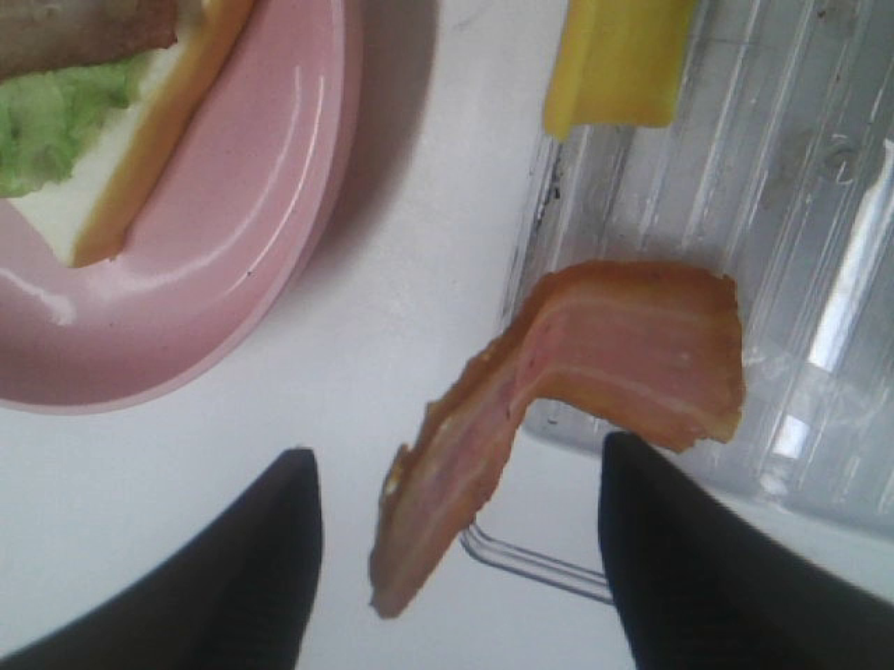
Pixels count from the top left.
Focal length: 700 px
How far are you from the bacon strip @ (x=634, y=342)? Measure from the fingertips. [centimetres] -> Around 7.4 cm.
Please estimate how far the sandwich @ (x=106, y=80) lies ahead of the gripper tips along its pointing axis. [centimetres] -> Around 8.7 cm.
how much do we shift the wrist sideways to center the fingers on the sandwich
[centimetres] -> Left by 8.4 cm.
